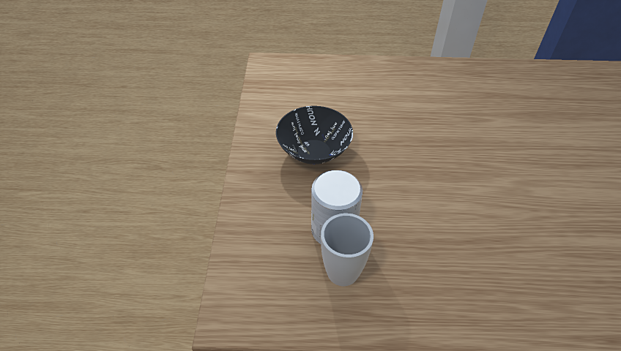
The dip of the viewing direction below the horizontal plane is 50 degrees.
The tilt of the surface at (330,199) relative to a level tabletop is 0 degrees.
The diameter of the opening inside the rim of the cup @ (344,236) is 6 centimeters.
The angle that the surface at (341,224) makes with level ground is 88 degrees.
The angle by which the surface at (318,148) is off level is 0 degrees.
